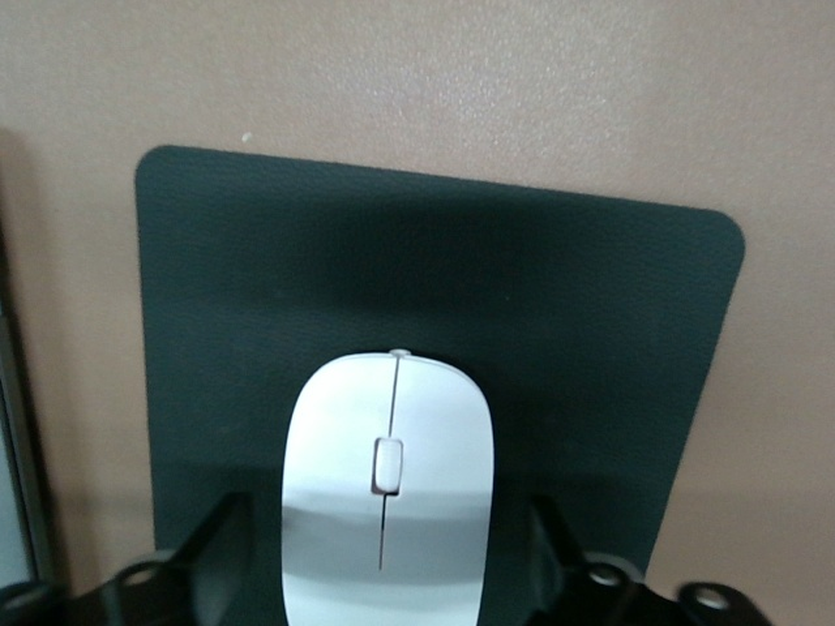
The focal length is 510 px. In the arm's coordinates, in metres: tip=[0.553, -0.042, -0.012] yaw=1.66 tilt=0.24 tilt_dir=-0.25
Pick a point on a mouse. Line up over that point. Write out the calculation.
Mouse: at (386, 489)
Spot straight below the gripper: (389, 509)
Offset right in the picture ≈ 0.003 m
Offset up in the picture ≈ 0.019 m
Picture right, in the arm's axes = (cos(yaw), sin(yaw)) = (cos(1.66), sin(1.66)) = (-0.089, 0.996)
Picture up, in the arm's axes = (-sin(yaw), cos(yaw)) = (-0.996, -0.089)
Move = offset right * picture right + offset up * picture up = 0.003 * (-0.089, 0.996) + 0.019 * (-0.996, -0.089) = (-0.019, 0.001) m
Goal = tip + move = (0.553, -0.042) + (-0.019, 0.001) = (0.534, -0.041) m
Length of the move = sqrt((-0.019)^2 + 0.001^2) = 0.019 m
Lined up before moving (within 0.02 m)? 0.019 < 0.02, so yes
